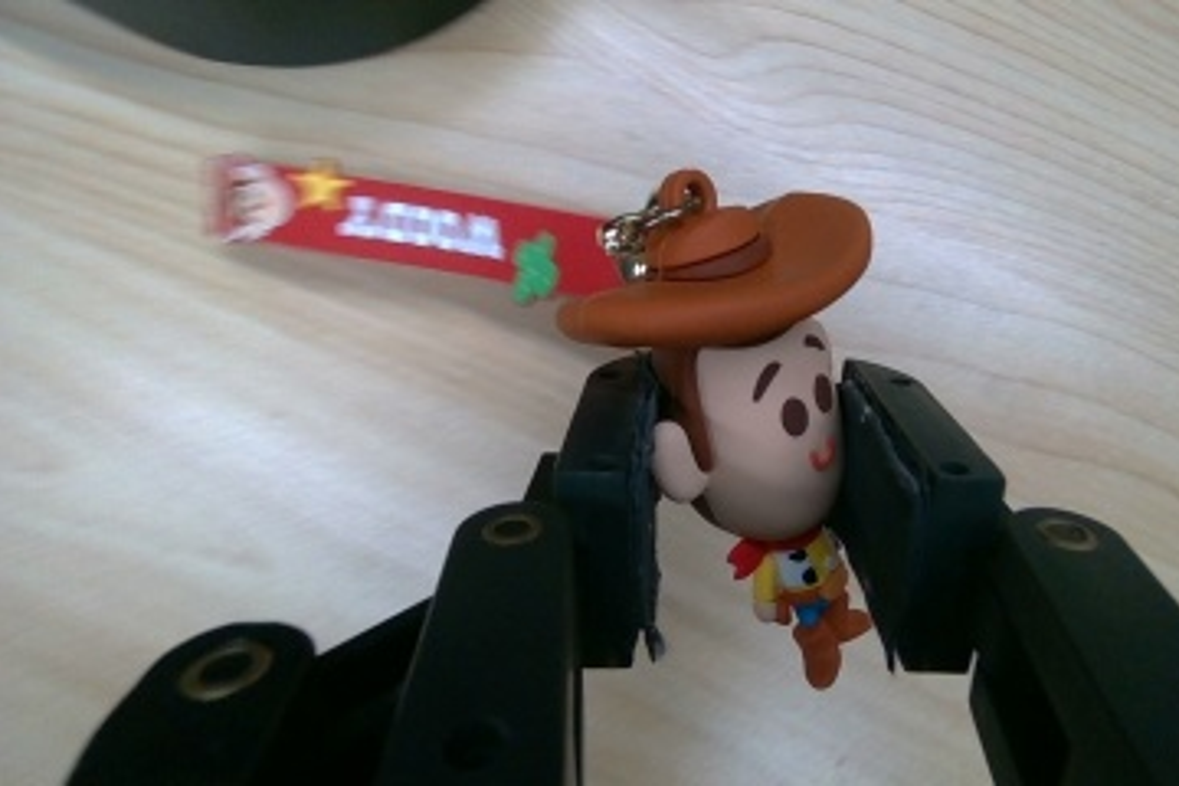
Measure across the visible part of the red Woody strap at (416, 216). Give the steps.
Real size ≈ 1.7 cm
Endpoints: (407, 264), (423, 187)
Size in the image = √((423 − 407)² + (264 − 187)²) = 79 px
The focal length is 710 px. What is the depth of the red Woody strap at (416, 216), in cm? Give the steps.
Depth = focal length × real size / size in the image = 710 × 1.7 / 79 = 15.3 cm
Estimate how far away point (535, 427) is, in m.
0.16
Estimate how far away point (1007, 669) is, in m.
0.07
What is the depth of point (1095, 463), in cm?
17.3
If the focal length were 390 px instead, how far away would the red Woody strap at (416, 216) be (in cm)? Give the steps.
Depth = focal length × real size / size in the image = 390 × 1.7 / 79 = 8.4 cm
